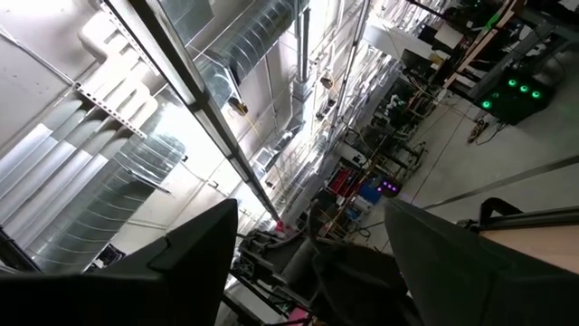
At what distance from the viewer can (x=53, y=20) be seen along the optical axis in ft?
5.795

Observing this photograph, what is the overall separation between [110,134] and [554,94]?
3972 mm

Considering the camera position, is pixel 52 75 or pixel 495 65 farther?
pixel 495 65

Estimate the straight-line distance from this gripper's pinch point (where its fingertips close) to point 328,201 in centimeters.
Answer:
567.3

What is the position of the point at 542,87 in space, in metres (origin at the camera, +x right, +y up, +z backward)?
(2.538, 0.733, -2.910)

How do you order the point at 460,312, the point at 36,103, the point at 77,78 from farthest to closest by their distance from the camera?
the point at 77,78 > the point at 36,103 > the point at 460,312

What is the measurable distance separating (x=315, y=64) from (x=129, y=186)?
343.7 centimetres

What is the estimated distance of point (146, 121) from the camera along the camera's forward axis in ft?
8.085

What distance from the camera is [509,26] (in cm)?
284.3

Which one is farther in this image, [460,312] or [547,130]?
[547,130]

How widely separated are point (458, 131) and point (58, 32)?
5.445 meters

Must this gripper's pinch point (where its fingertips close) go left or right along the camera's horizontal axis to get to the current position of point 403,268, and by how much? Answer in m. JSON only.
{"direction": "right", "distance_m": 0.026}

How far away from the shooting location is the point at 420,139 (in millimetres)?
5704

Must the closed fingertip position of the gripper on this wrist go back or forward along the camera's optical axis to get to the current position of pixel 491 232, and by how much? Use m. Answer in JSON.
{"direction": "forward", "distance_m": 0.517}

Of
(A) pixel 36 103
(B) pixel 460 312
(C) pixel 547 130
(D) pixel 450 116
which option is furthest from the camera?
(D) pixel 450 116

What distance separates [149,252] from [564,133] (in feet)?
10.370

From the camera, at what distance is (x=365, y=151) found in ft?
18.595

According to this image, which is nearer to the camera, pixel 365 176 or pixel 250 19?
pixel 250 19

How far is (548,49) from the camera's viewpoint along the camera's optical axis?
9.491 ft

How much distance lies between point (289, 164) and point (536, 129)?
3791 mm

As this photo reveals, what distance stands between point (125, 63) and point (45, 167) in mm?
830

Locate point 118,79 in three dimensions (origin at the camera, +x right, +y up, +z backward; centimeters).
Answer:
(-116.2, 55.7, -199.2)

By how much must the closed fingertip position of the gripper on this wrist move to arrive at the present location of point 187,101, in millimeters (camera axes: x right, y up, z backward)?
(-751, 453, -2053)

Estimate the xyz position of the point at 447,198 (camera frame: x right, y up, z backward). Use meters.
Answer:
(1.986, -0.472, -3.650)

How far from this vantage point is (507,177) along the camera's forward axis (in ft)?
8.731

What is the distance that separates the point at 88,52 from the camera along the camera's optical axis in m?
2.013

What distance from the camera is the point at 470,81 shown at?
3.487 m
